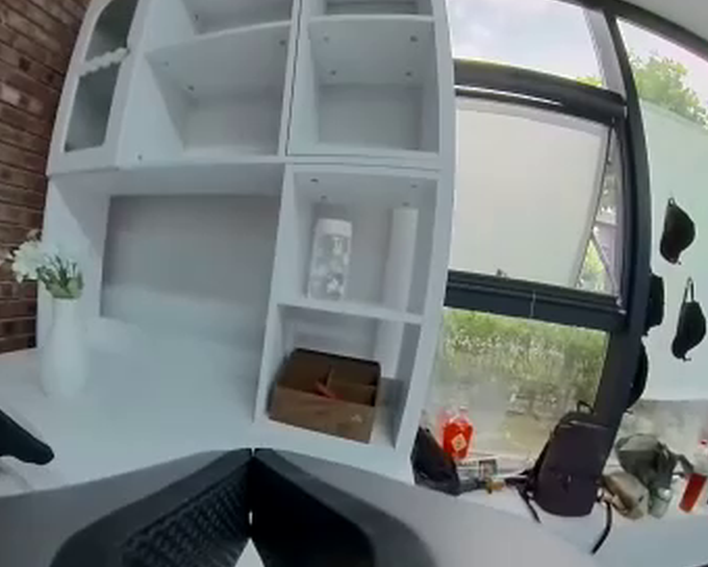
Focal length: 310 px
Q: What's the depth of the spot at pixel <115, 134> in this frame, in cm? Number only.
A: 54.7
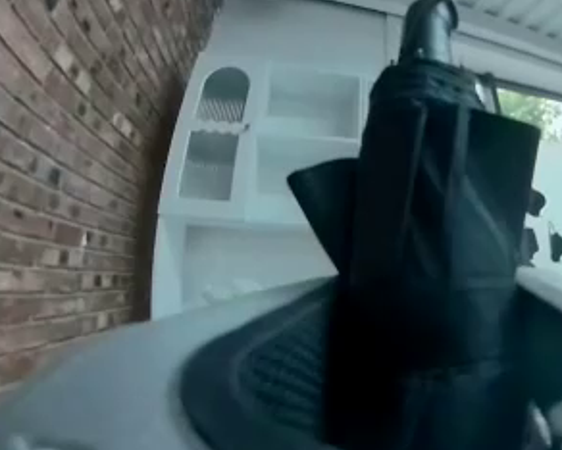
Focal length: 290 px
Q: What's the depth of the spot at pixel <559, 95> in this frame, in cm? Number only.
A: 163.3
